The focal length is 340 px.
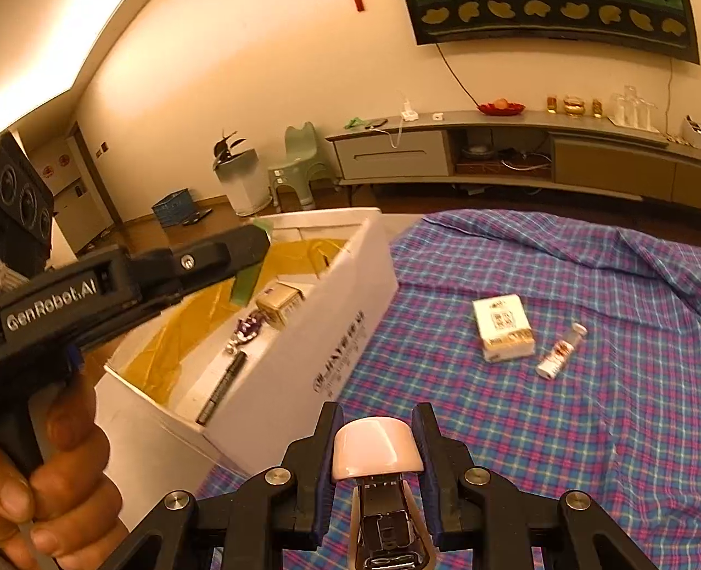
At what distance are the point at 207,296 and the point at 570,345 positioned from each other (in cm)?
45.0

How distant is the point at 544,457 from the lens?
0.220 meters

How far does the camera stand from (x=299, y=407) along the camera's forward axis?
0.278m

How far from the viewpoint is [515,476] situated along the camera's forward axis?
0.709ft

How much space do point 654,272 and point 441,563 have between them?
16.96 inches

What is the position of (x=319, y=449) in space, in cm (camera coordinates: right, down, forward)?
(-0.9, 4.5, 8.5)

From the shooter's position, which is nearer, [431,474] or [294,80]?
[431,474]

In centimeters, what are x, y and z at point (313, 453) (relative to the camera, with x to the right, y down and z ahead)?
(-1.1, 4.5, 8.3)

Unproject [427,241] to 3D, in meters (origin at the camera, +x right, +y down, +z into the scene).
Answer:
(0.123, -0.071, 0.534)

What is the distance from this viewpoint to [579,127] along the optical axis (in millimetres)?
1060

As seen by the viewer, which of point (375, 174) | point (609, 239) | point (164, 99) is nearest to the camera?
point (609, 239)

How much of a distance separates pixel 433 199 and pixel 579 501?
182.0 cm

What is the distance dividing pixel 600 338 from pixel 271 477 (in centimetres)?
35.9

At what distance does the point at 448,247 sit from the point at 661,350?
1.126ft

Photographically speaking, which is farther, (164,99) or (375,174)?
(164,99)

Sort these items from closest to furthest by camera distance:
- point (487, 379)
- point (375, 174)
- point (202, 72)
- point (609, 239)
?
point (487, 379) → point (609, 239) → point (375, 174) → point (202, 72)

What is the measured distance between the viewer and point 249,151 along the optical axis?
87.97 inches

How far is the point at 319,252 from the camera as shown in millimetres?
478

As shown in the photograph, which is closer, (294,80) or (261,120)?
(294,80)

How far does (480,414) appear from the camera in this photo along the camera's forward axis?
0.275 m

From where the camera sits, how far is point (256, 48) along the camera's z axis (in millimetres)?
1814

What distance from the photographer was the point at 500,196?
5.172ft
